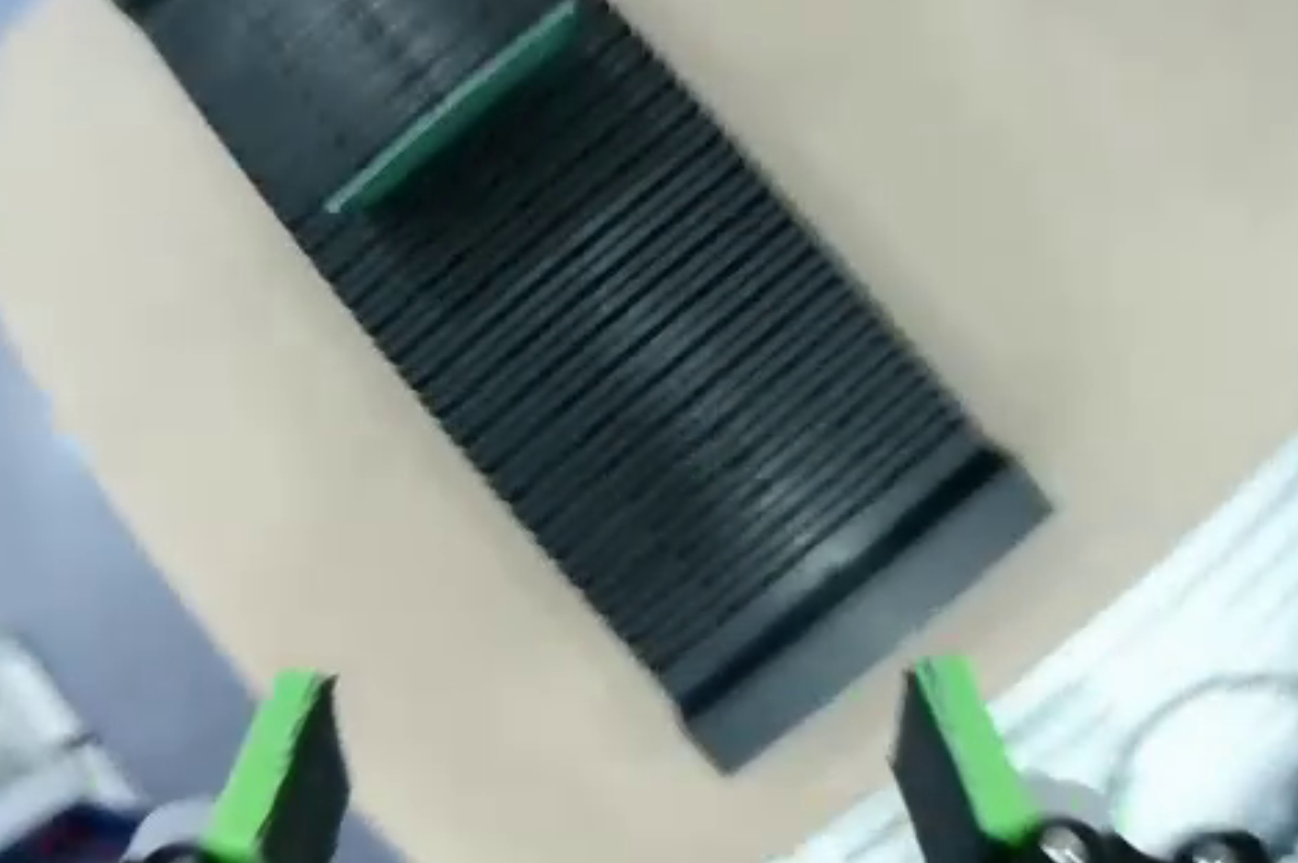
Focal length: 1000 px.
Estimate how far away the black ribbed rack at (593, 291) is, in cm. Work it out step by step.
Actual span ≈ 17.2 cm
Edge pixels: (405, 378), (710, 122)
Span in pixels = √((710 − 405)² + (378 − 122)²) = 398 px
Distance = focal length × actual span ÷ span in pixels = 1000 × 17.2 ÷ 398 = 43.2 cm
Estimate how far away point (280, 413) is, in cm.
44.5
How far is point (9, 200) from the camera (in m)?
0.460
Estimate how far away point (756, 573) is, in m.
0.412
